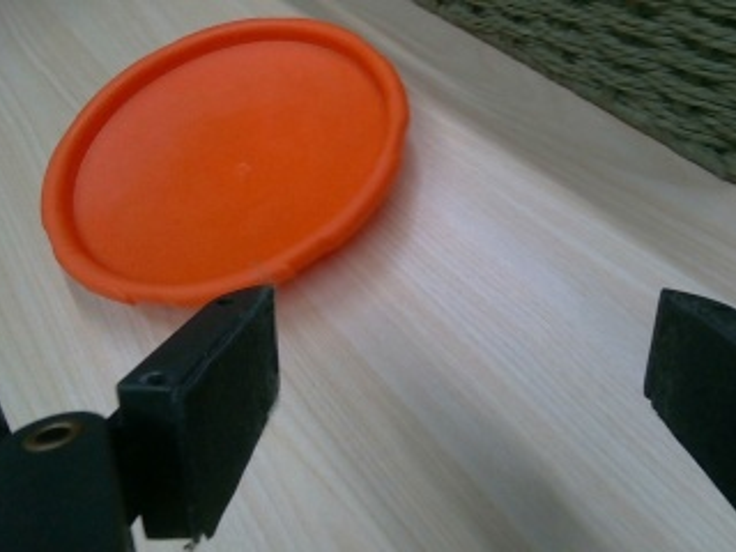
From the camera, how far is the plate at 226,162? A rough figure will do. ~225 mm
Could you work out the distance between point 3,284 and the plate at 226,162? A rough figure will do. ~107 mm
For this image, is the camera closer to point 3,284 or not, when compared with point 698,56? no
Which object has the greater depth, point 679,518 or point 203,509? point 679,518
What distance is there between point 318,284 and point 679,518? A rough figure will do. ~136 mm
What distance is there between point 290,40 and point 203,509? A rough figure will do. ~229 mm
